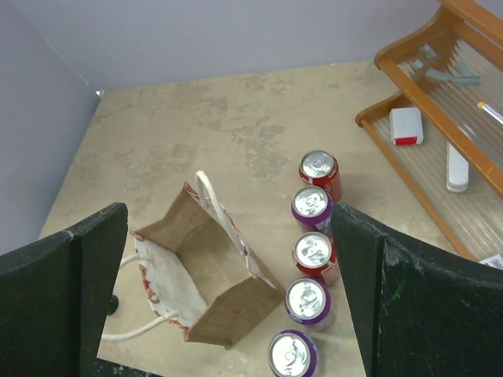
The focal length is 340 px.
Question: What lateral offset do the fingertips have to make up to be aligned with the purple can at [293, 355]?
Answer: Right by 82 millimeters.

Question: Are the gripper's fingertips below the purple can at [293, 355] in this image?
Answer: No.

